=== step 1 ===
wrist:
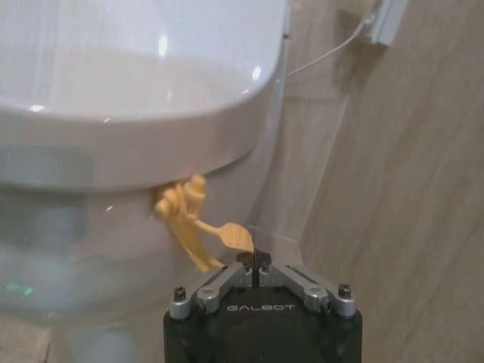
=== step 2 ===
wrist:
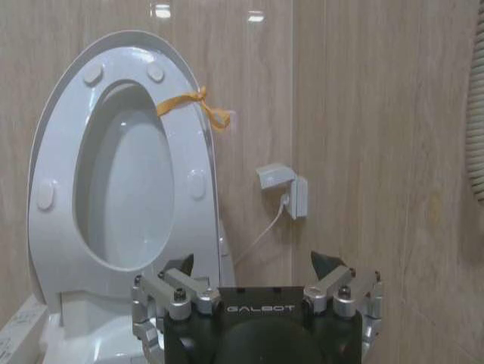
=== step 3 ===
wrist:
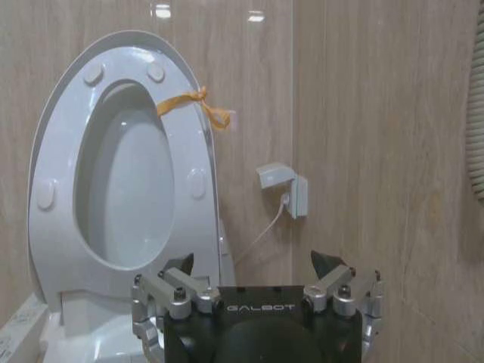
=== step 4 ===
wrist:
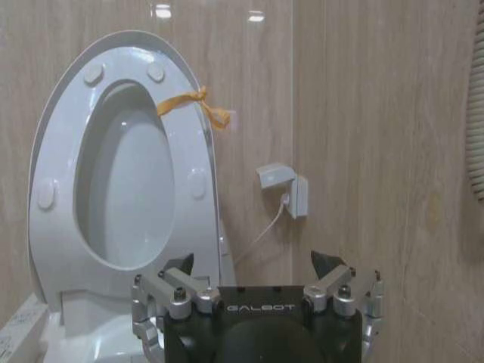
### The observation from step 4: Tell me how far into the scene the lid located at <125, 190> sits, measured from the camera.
56.2 cm or so.

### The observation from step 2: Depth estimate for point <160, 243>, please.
Maybe 56.8 cm.

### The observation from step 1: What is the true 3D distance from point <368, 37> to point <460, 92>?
Roughly 28.5 cm.

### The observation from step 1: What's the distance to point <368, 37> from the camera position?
About 64.2 cm.

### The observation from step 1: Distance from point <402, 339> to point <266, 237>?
52.2 cm or so.

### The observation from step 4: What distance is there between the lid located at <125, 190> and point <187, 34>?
The distance is about 48.1 cm.

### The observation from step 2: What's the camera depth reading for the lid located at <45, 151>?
Depth: 48.2 cm.

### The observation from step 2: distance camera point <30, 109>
The camera is 76.5 cm from point <30, 109>.

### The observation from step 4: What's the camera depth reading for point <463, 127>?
Close to 32.2 cm.

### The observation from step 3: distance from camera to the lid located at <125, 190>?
It's roughly 56.1 cm from the lens.

